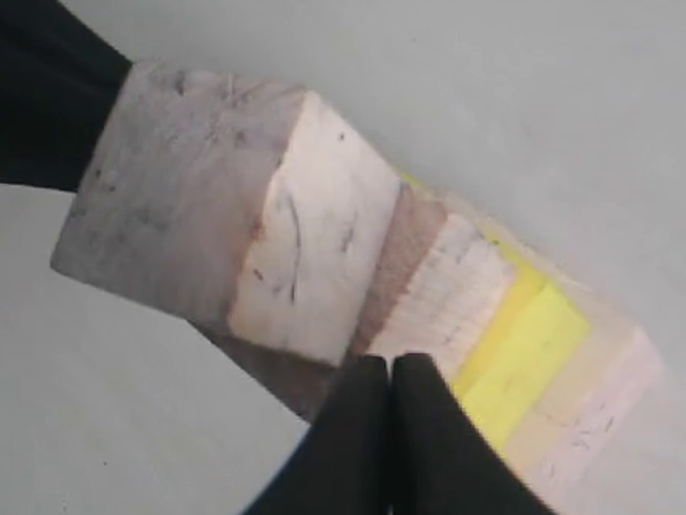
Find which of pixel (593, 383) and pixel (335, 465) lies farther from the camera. pixel (593, 383)
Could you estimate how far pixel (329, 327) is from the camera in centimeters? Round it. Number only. 14
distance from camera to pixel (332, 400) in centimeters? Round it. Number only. 10
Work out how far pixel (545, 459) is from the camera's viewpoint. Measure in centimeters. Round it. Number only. 24
